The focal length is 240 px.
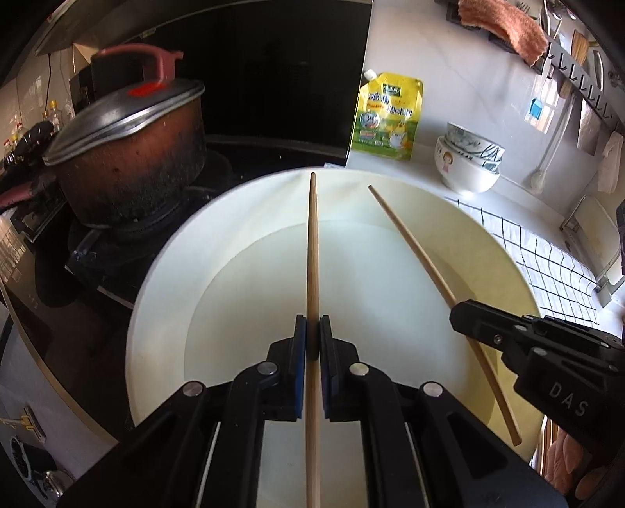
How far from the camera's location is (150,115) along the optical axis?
0.123m

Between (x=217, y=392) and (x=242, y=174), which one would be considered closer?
(x=217, y=392)

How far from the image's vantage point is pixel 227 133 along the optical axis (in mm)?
414

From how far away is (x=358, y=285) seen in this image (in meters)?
0.197

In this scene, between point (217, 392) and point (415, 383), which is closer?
point (217, 392)

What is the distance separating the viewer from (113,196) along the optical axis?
14.5 cm

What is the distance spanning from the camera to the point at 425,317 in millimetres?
181

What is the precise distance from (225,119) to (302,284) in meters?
0.395

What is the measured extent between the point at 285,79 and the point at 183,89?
0.791ft

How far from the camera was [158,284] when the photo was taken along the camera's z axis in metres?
0.123

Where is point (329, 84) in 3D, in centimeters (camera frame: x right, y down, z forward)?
(2.8, -29.1, 31.3)

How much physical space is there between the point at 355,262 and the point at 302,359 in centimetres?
13.9

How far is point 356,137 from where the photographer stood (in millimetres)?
413

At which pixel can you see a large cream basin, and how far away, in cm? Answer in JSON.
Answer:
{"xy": [164, 281], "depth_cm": 12.9}

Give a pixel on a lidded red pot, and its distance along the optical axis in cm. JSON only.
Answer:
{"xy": [129, 156], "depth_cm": 13.2}

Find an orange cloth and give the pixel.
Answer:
[504,27]

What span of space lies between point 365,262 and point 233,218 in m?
0.120

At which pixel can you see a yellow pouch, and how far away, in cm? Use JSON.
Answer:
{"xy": [388, 117], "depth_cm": 37.9}

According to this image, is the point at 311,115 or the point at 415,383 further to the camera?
the point at 311,115

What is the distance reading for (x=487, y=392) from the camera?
0.453 feet

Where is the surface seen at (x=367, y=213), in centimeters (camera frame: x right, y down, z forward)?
(5.7, -4.9, 23.6)

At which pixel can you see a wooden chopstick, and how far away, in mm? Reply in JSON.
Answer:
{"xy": [312, 242], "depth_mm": 154}
